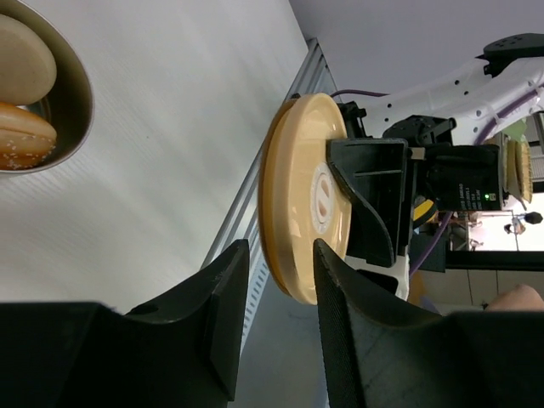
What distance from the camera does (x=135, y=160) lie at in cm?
35.2

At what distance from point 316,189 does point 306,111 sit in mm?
46

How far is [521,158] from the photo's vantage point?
41.46 inches

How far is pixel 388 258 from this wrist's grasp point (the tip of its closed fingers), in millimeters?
142

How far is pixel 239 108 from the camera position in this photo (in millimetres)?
513

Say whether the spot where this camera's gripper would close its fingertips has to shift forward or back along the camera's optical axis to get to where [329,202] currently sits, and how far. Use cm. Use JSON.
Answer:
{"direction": "forward", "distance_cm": 5.9}

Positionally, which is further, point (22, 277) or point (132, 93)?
point (132, 93)

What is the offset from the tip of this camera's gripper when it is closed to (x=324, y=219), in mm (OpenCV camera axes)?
(28, -10, 51)

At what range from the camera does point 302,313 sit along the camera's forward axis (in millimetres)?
639

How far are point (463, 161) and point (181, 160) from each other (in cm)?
30.5

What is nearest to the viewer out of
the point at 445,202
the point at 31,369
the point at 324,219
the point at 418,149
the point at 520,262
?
the point at 31,369

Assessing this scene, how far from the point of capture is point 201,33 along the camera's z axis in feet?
1.472

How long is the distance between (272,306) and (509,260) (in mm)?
4622

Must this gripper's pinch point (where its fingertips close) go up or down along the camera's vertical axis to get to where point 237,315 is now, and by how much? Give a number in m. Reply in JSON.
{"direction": "down", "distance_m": 0.020}

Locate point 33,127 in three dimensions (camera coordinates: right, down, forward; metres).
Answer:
(-0.163, -0.052, 0.220)

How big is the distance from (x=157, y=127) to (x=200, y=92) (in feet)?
0.311

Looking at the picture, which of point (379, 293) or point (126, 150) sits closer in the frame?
point (379, 293)

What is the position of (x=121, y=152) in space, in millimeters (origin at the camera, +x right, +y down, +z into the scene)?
(-159, -53, 338)

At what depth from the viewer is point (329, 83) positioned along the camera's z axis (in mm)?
845

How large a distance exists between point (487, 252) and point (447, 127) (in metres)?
4.839

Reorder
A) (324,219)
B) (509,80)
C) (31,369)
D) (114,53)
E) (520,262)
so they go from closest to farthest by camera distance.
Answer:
(31,369), (324,219), (114,53), (509,80), (520,262)

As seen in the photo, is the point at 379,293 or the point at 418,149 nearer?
the point at 379,293

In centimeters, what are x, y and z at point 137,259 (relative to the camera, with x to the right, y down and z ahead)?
(-14.5, 5.8, 34.5)

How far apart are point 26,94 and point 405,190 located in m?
0.293

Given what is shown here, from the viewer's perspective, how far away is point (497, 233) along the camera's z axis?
520.8 centimetres

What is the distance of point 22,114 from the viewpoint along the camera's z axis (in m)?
0.215

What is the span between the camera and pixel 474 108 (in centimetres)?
38.9
